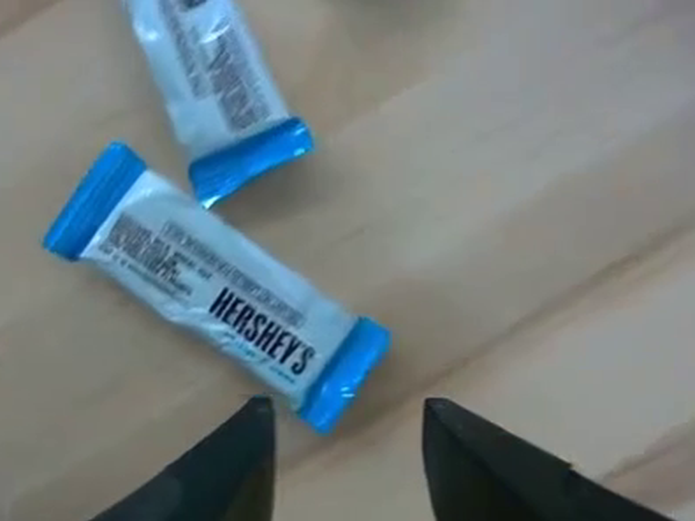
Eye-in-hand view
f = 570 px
Operator: What's the lateral misalignment of the blue-and-white bar relative to the jaws, in meters?
Robot: My estimate is 0.032 metres to the left.
Operator: What vertical correction in the tool frame aligns the tool tip with the blue-and-white bar, in meters?
Robot: Moving 0.007 metres up aligns it.
